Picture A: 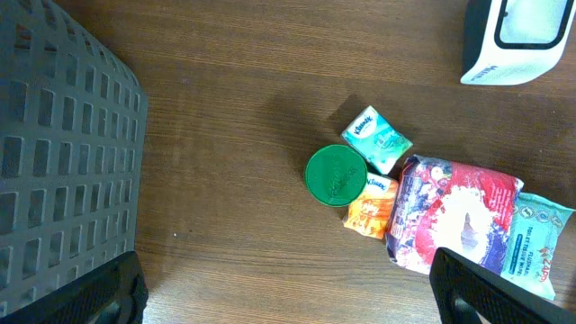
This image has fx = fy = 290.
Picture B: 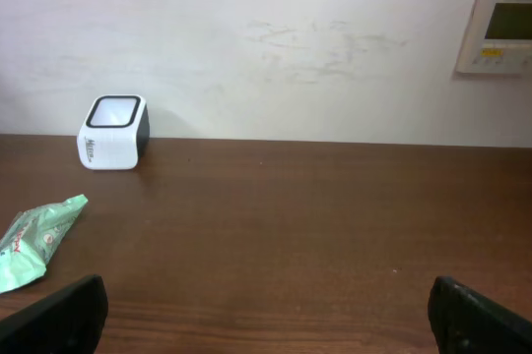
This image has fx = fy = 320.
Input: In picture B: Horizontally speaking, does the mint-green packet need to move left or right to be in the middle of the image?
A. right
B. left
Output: A
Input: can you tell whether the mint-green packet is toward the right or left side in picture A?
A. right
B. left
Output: A
